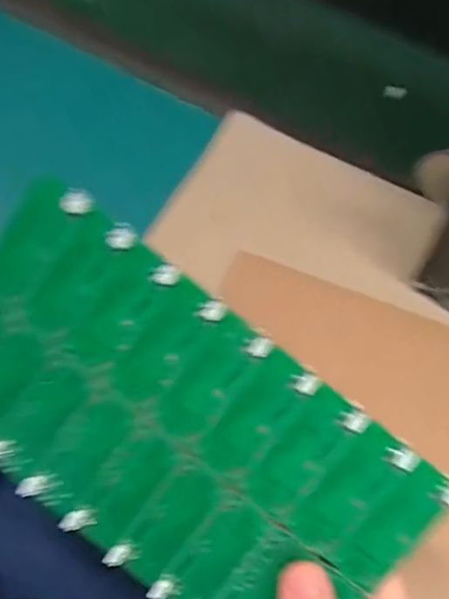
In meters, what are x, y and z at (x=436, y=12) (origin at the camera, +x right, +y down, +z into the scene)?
(0.252, -0.333, 0.707)

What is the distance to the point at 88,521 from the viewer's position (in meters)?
0.284

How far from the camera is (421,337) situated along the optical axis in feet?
1.436

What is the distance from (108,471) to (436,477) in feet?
0.527

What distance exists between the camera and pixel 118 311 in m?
0.284

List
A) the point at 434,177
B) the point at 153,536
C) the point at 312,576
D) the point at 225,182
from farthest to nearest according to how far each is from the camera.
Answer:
the point at 225,182 > the point at 434,177 > the point at 153,536 > the point at 312,576

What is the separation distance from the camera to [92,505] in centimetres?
28.5

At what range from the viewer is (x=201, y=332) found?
274 millimetres

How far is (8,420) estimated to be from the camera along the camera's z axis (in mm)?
300

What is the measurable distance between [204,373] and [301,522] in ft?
0.280

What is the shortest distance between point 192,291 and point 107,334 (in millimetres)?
47

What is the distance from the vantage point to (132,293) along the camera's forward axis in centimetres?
28.3

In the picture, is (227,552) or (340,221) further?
(340,221)

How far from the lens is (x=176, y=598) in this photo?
0.892 ft

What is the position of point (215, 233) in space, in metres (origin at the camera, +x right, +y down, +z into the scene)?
(-0.006, -0.054, 0.506)

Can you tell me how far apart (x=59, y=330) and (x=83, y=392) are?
33mm

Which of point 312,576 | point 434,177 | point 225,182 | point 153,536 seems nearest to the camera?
point 312,576

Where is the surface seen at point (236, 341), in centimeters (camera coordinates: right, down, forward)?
(0.6, 2.1, 27.1)

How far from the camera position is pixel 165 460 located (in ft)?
0.903

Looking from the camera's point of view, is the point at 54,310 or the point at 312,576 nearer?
the point at 312,576

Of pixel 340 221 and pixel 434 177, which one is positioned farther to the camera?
pixel 340 221

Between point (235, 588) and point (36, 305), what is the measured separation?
17.3cm

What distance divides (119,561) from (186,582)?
0.036 m
